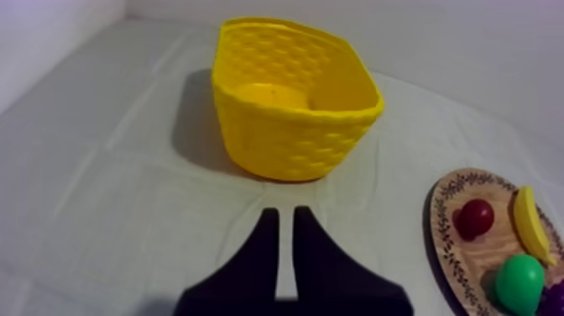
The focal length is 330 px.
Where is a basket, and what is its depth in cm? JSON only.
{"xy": [294, 126], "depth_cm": 31.5}
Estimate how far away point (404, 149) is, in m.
0.505
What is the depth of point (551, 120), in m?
0.667
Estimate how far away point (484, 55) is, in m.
0.613
